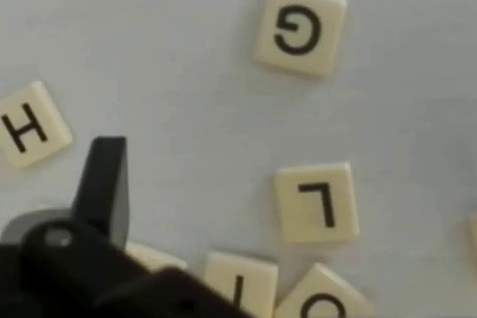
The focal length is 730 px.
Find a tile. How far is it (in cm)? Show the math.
Position in the image: (302, 19)
Endpoints: (260, 22), (339, 39)
Span in pixels = √((339 − 260)² + (39 − 22)²) = 81 px
Actual span ≈ 1.9 cm
Distance = focal length × actual span ÷ span in pixels = 730 × 1.9 ÷ 81 = 17.1 cm
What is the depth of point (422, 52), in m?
0.17
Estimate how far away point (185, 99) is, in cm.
18.5
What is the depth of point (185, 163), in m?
0.19
